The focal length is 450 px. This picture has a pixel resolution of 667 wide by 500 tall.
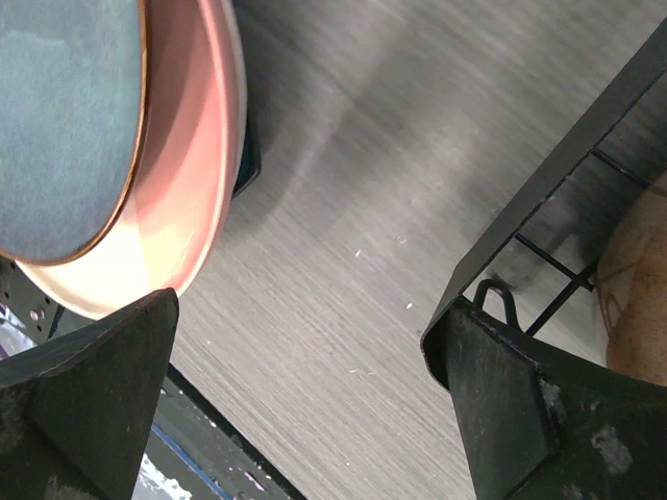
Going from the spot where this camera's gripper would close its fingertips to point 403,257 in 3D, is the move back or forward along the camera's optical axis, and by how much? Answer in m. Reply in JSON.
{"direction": "forward", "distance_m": 0.058}

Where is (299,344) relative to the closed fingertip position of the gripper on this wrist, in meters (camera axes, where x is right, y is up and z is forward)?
(-0.009, -0.036, 0.106)

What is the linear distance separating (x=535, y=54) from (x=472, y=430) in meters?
0.125

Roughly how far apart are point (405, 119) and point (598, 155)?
2.76 inches

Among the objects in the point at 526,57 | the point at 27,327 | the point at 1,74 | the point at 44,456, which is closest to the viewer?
the point at 44,456

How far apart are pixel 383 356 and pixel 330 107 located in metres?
0.126

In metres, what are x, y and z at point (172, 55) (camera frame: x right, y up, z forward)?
(-0.057, 0.069, 0.156)

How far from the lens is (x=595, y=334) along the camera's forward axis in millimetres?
180

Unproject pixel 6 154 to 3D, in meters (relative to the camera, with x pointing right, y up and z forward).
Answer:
(-0.159, 0.046, 0.210)

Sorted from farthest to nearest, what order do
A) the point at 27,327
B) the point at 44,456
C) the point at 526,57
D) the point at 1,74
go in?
the point at 27,327 → the point at 1,74 → the point at 526,57 → the point at 44,456

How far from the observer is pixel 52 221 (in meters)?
0.195

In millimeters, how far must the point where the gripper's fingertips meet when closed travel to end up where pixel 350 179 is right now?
75

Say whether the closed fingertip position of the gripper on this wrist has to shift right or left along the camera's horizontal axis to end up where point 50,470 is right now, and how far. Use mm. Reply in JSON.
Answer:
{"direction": "left", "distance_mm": 41}

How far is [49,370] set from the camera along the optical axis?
8.0cm

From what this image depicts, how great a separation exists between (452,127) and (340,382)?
0.495 ft

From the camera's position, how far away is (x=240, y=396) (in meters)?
0.296

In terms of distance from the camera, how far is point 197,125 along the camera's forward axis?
0.535 feet

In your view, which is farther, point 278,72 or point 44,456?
point 278,72

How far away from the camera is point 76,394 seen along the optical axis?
8.7 cm

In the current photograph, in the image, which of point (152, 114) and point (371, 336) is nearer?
point (152, 114)

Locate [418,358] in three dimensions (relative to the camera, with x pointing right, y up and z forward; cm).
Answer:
(4.2, -5.4, 22.6)

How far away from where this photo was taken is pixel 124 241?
0.677 feet

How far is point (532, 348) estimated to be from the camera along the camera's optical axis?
9.9 centimetres

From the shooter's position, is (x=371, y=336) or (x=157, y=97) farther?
(x=371, y=336)

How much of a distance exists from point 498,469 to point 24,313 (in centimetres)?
39.1

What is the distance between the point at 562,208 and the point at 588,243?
16 mm

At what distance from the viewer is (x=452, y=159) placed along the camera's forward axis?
18.2cm
